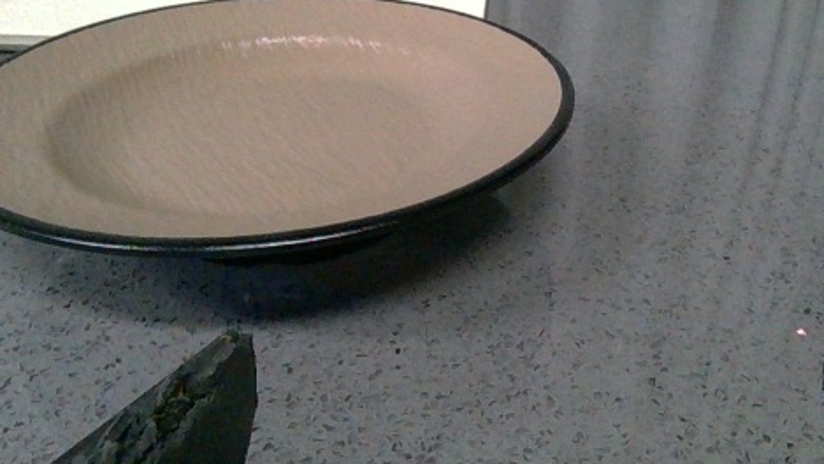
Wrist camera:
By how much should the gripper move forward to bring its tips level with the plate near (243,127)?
18.9 centimeters.
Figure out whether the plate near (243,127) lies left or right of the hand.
Left.
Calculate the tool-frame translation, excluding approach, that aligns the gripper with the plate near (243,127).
Left 10.2 centimeters, down 5.0 centimeters.
